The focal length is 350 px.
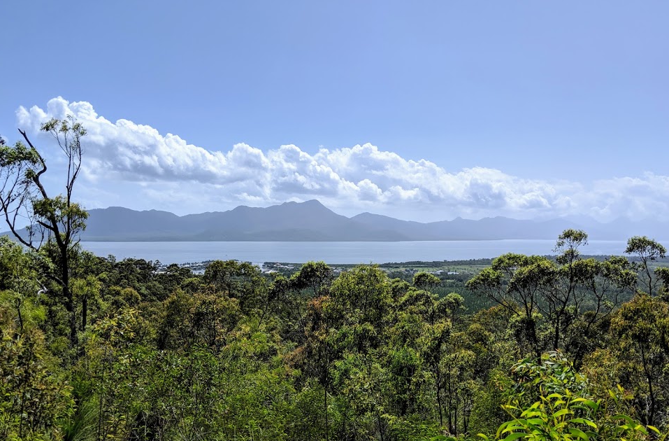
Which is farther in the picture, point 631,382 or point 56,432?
point 631,382

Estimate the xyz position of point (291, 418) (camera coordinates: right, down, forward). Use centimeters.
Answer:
(-118, 541, 952)

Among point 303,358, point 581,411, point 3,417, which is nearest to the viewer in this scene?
point 581,411

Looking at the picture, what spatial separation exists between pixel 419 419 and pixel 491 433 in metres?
4.97

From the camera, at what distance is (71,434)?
5.78m

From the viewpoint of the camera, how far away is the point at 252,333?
52.4ft

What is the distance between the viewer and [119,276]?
40182 mm

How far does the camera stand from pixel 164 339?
61.1 feet

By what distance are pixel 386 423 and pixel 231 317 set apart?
9.55m

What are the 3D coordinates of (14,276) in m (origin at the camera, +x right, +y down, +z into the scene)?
(-9.30, 1.65, 10.27)

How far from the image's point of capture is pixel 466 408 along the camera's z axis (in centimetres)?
1503

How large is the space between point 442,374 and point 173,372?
30.8 ft

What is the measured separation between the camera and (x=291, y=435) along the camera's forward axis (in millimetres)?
9827

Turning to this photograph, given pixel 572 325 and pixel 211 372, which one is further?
pixel 572 325

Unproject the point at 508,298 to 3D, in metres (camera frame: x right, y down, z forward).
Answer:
(12.88, 5.81, 25.69)

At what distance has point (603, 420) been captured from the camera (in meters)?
1.65

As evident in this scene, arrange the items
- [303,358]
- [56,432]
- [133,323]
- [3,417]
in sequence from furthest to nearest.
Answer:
[303,358], [133,323], [56,432], [3,417]

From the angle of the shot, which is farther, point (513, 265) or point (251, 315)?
point (251, 315)

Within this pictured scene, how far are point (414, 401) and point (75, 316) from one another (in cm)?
1615

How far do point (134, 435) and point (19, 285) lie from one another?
6.05 metres

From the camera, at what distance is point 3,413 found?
156 inches

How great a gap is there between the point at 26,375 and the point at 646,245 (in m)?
27.3

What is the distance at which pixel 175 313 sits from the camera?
1864 cm
